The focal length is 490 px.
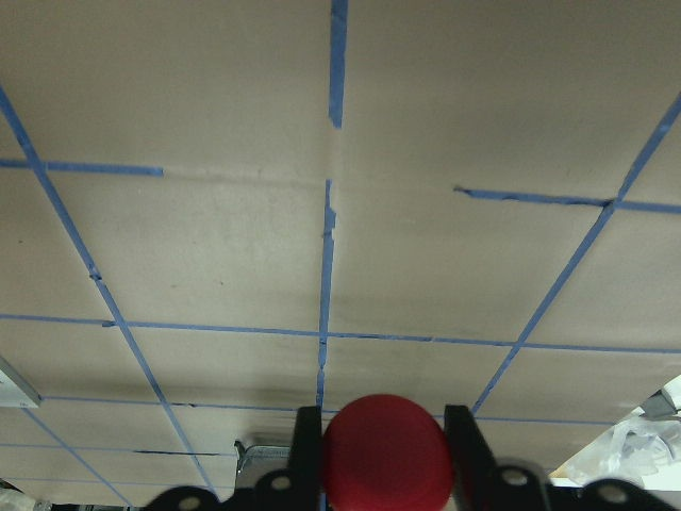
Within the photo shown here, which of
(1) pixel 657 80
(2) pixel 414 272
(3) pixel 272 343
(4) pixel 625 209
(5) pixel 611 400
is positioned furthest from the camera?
(5) pixel 611 400

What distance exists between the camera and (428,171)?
1.288 ft

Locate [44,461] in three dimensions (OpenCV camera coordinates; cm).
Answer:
(-62.7, 43.1, 101.9)

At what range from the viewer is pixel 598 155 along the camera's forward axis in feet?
1.233

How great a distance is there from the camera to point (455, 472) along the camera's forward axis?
0.450 ft

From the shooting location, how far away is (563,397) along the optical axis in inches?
28.09

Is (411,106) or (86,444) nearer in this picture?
(411,106)

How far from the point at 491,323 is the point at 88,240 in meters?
0.432

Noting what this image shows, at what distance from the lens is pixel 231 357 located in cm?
64.2

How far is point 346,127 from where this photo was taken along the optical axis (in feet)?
1.184

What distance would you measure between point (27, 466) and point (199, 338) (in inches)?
29.83

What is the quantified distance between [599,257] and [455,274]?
0.442 ft

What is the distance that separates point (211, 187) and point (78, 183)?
0.111 metres

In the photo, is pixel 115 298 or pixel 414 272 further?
pixel 115 298

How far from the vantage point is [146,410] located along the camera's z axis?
0.791 m

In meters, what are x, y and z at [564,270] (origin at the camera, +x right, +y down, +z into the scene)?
(0.217, 0.016, 0.487)

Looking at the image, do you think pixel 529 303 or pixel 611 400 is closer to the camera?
pixel 529 303

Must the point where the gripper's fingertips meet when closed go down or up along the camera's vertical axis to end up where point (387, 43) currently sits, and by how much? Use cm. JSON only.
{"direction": "up", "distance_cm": 19.2}

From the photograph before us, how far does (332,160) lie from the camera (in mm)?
385

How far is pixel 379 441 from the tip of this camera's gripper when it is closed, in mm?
26

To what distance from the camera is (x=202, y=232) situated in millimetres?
456

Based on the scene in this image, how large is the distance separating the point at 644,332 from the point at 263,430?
60.0 centimetres

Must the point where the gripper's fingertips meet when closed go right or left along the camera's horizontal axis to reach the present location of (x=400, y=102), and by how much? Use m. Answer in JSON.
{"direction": "right", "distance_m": 0.027}

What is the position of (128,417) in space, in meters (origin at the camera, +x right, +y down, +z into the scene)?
(-0.361, 0.272, 0.818)

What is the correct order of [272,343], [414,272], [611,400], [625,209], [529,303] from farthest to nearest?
[611,400] > [272,343] > [529,303] > [414,272] > [625,209]

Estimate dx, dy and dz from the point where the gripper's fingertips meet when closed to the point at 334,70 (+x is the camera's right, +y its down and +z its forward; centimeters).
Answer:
(-1.9, -18.1, 16.7)

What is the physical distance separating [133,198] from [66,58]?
129mm
